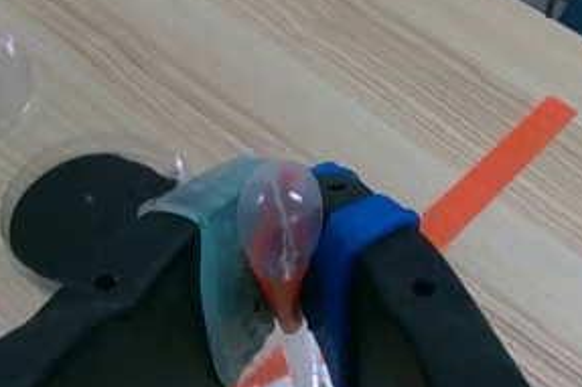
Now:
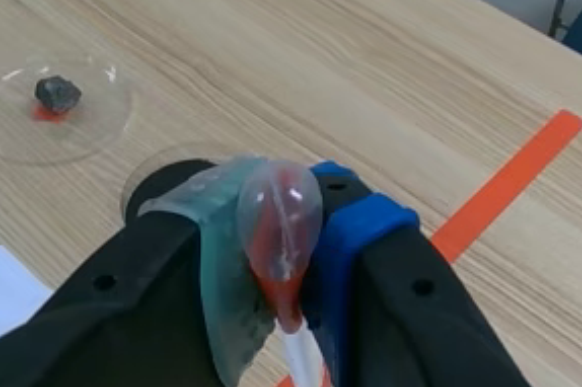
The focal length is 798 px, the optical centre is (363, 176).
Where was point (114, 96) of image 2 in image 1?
[13, 74]
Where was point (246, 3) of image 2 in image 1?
out of view
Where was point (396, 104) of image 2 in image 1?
[351, 88]
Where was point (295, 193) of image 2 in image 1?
moved
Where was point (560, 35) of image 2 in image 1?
[559, 9]
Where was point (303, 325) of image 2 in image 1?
on the gripper
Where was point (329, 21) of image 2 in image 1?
out of view
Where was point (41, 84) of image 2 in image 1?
out of view
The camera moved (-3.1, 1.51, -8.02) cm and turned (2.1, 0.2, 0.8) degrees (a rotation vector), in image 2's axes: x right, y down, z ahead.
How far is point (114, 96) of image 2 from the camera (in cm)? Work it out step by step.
Same point in image 1: (13, 74)
Lens distortion: small
Corrected for the turn = (13, 74) rotated by (-2.1, -0.2, -0.8) degrees = (10, 108)
Parallax in x = 10 - 114 = -104 px
Pixels from centre = 10 - 363 = -353 px
Depth = (focal length · move right - pixels from centre · move ahead) / parallax = (798 · (-3.1) - (-353) · (-8.02)) / (-104) = (-2473.8 - 2831.06) / (-104) = -5304.86 / (-104) = 51.0 cm
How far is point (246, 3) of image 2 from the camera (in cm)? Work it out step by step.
Same point in image 1: out of view, so can't triangulate
Depth ≈ 58.3 cm
